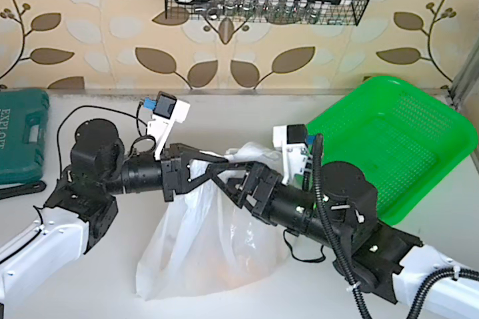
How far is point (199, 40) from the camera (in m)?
1.15
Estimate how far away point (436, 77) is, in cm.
123.1
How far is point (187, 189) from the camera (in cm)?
71.2
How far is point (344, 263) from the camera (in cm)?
58.8
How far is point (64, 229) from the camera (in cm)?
59.2
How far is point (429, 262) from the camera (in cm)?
56.0
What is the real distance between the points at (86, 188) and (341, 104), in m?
0.64
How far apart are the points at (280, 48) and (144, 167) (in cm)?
61.2
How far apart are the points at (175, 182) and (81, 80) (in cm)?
67.4
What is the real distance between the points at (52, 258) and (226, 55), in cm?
75.0
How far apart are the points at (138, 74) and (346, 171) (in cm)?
74.2
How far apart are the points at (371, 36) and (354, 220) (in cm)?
70.4
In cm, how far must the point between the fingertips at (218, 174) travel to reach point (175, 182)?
9.0
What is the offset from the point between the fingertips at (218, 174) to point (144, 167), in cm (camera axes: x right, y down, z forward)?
-10.6, -1.4, -4.8
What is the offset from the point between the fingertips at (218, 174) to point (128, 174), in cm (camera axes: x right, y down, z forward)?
-12.9, -0.3, -5.1
